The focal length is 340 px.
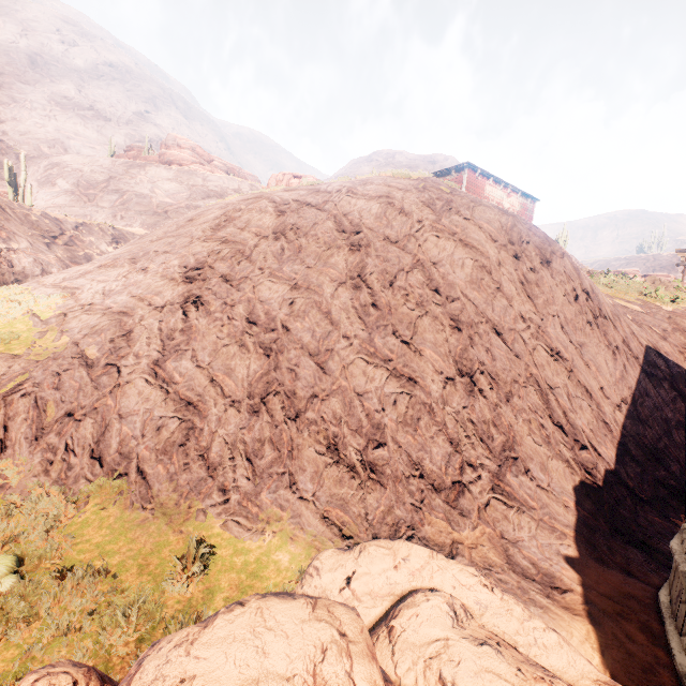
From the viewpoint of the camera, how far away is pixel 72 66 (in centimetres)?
7450

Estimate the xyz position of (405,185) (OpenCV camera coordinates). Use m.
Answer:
(2.01, -5.04, 11.00)

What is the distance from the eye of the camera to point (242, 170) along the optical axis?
63156 mm

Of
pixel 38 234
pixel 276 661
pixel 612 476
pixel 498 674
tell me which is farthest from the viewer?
pixel 38 234

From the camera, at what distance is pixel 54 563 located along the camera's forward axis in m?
3.89

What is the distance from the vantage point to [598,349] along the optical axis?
854 centimetres

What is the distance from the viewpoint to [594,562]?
5176 millimetres

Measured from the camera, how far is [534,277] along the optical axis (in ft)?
29.3

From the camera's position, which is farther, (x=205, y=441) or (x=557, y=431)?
(x=557, y=431)

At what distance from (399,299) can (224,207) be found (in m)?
8.42

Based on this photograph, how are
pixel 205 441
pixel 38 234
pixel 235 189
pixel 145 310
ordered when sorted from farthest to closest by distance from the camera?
pixel 235 189
pixel 38 234
pixel 145 310
pixel 205 441

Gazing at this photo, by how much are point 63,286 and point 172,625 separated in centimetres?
994

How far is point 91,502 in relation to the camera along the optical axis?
17.0 feet

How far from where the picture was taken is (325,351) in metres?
7.36

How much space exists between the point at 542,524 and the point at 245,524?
4780 millimetres

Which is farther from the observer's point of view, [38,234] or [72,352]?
[38,234]

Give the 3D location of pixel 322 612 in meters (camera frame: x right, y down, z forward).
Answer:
(-0.09, 1.18, 1.50)

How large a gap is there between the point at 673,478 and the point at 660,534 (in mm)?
1769

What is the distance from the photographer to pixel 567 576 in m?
4.86

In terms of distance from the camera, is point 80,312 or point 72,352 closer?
point 72,352

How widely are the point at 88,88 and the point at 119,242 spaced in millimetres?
69436

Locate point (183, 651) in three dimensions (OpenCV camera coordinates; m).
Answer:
(-0.62, 1.19, 1.33)

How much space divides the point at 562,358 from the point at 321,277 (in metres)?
6.09
